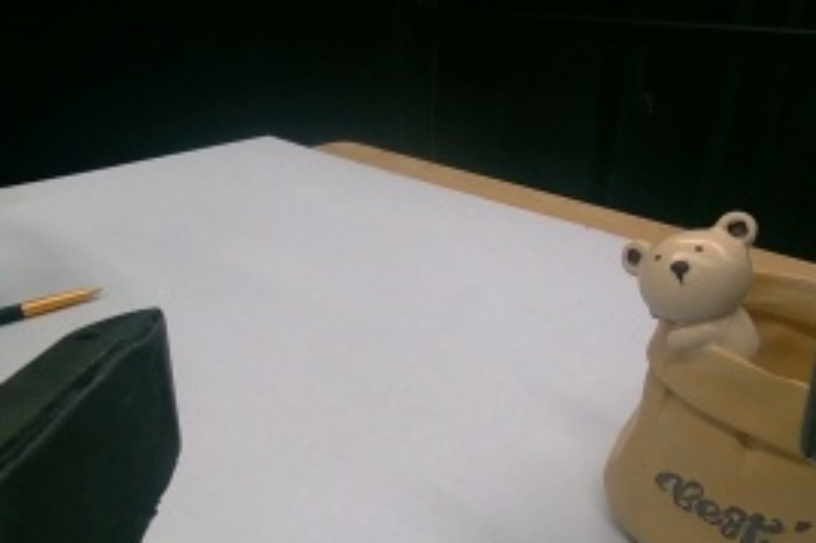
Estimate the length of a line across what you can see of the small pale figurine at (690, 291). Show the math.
Actual size ≈ 3.1 cm
Edge pixels: (690, 232), (690, 350)
Size in the image = 350 - 232 = 118 px
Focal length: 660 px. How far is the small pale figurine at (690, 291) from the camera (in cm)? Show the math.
Distance from the camera = focal length * actual size / size in the image = 660 * 3.1 / 118 = 17.3 cm
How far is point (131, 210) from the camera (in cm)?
49.2
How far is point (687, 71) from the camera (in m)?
1.800
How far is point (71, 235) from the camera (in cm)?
44.6
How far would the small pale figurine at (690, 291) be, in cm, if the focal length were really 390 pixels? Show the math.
Distance from the camera = focal length * actual size / size in the image = 390 * 3.1 / 118 = 10.2 cm
